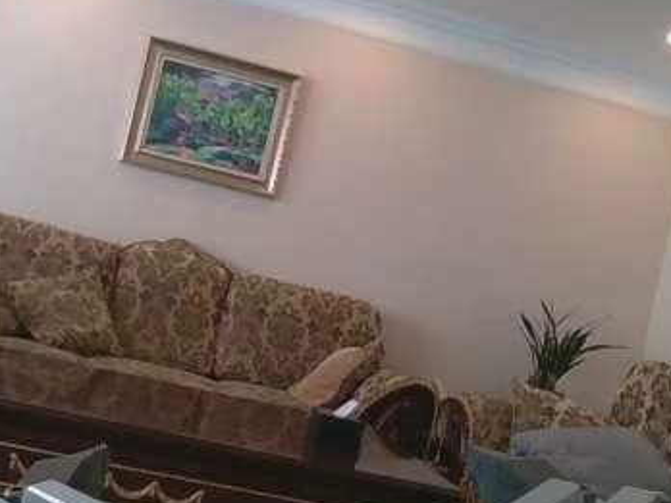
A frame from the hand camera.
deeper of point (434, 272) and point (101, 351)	point (434, 272)
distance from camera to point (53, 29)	364 cm
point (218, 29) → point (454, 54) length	124 cm
